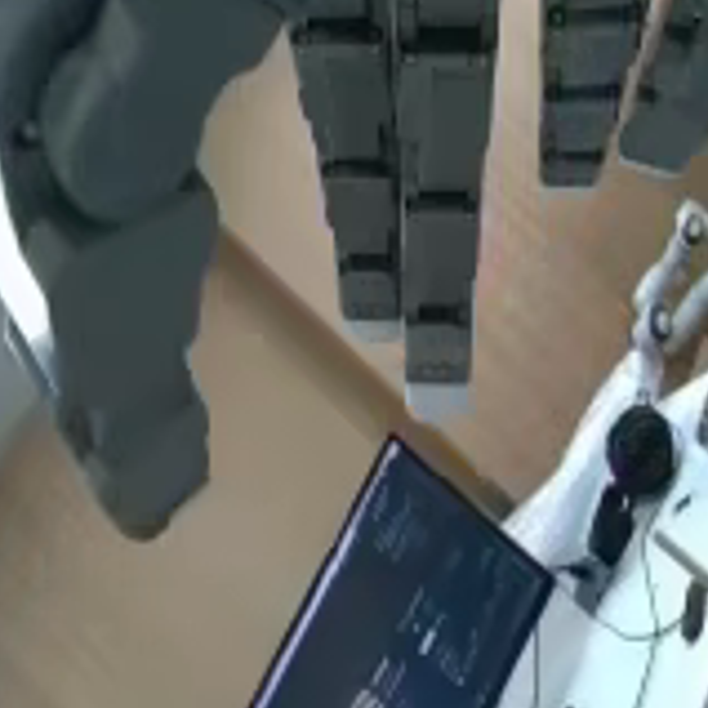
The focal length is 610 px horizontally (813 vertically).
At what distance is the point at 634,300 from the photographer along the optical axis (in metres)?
2.600

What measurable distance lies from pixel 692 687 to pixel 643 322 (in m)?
2.128

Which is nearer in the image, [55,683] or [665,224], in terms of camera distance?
[55,683]

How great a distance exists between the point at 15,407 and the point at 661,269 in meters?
2.886

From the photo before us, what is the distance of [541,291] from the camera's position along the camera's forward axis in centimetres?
271.4

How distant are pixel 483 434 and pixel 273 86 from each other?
1.576 metres

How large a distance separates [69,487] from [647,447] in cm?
255.4

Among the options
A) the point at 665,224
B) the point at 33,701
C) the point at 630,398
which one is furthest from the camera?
the point at 665,224

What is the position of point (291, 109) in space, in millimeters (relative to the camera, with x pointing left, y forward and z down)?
(286, 2958, -863)

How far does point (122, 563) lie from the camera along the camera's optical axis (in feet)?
8.884

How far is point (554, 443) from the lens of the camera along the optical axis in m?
2.547

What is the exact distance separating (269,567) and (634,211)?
7.092 ft

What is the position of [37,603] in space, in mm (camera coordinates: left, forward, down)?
(1350, 2691, 809)

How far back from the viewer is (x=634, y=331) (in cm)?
255.5

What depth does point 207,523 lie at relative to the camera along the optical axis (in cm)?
273.2

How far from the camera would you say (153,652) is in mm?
2622

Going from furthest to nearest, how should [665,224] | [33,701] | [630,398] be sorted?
[665,224] > [33,701] > [630,398]

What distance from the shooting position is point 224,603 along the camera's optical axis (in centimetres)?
265.6

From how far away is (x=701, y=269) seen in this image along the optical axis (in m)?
2.908

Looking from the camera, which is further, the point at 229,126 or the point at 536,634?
the point at 229,126

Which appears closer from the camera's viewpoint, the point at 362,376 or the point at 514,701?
the point at 514,701

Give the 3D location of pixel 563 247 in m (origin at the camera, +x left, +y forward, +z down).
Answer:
(-0.975, 2.789, -0.375)

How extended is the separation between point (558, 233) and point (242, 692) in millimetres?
2127
